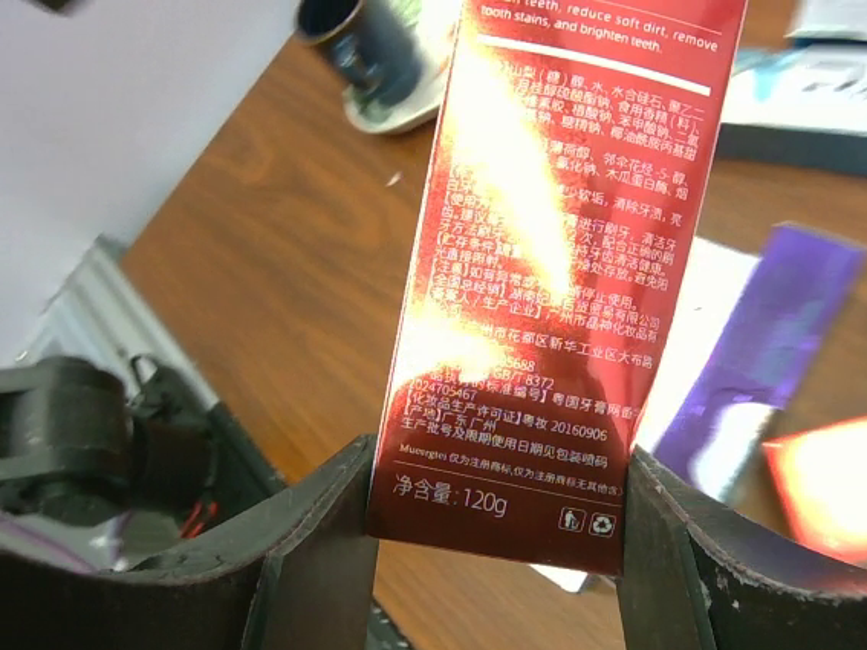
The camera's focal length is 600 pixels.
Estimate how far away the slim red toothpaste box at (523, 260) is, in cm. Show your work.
Physical size ≈ 5.1 cm
Edges: (417, 238), (676, 293)
Size in pixels = sqrt((676 - 417)^2 + (293 - 238)^2) = 265 px
Distance from the camera = focal length * physical size / size in pixels = 600 * 5.1 / 265 = 11.5 cm
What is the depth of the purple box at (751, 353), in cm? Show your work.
Physical size ≈ 4.0 cm
Edges: (720, 336), (801, 380)
Size in pixels = sqrt((801 - 720)^2 + (380 - 336)^2) = 92 px
Distance from the camera = focal length * physical size / size in pixels = 600 * 4.0 / 92 = 26.1 cm
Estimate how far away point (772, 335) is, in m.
0.272
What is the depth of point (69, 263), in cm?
57.8
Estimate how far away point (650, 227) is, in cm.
11.7
